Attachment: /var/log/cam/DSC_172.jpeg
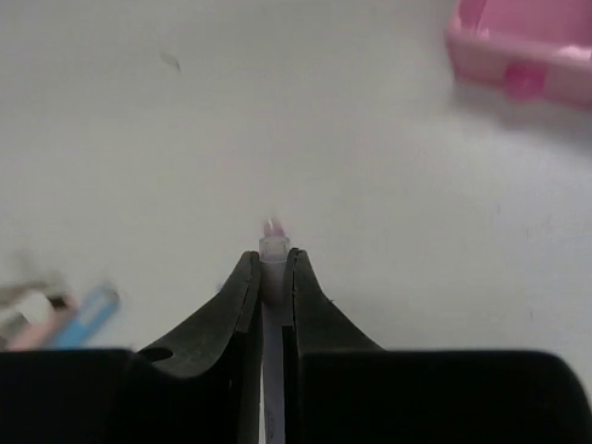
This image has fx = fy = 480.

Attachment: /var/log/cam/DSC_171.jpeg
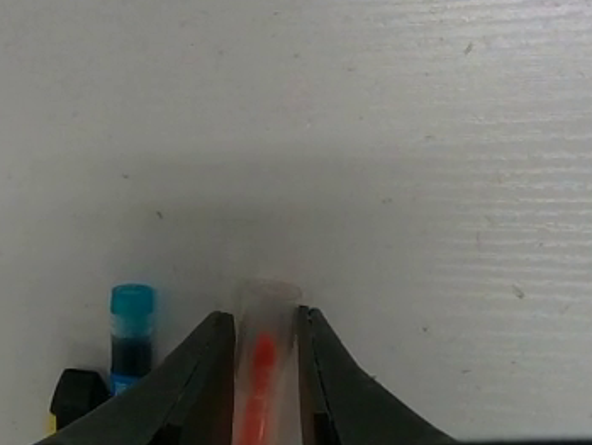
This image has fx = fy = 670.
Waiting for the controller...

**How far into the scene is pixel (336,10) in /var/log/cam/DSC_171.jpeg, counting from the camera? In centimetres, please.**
13.9

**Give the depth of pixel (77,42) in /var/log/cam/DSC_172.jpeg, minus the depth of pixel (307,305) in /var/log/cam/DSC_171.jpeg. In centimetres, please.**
24.1

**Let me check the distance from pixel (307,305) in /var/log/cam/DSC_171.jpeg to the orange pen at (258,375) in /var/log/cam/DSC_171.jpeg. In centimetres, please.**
2.1

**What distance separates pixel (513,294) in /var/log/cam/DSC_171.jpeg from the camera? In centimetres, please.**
14.4

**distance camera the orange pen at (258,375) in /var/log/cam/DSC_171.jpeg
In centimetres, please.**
15.5

